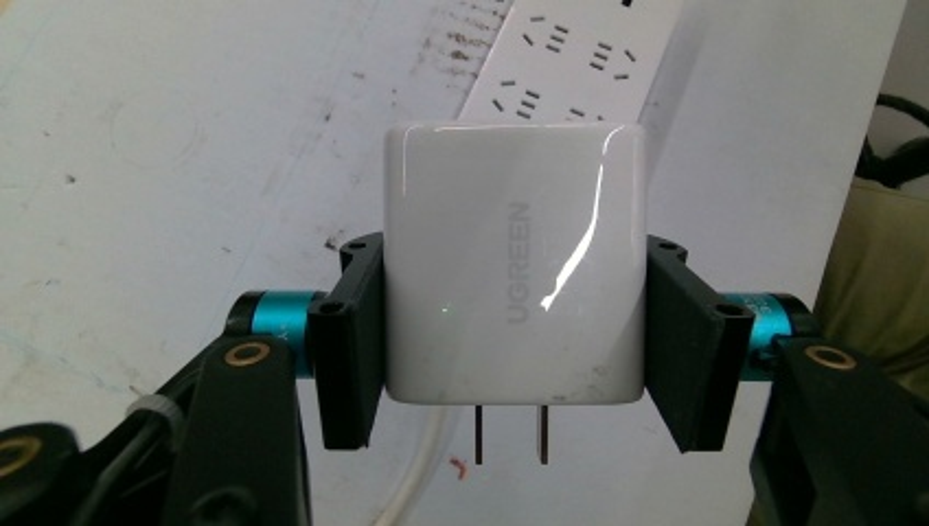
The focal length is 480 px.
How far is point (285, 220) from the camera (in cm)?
26.6
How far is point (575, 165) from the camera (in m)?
0.090
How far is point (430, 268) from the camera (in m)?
0.092
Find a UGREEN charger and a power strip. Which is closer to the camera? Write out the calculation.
UGREEN charger: at (513, 207), depth ≈ 9.0 cm
Power strip: at (568, 69), depth ≈ 25.2 cm
Comparison: 9.0 < 25.2
Closer: UGREEN charger
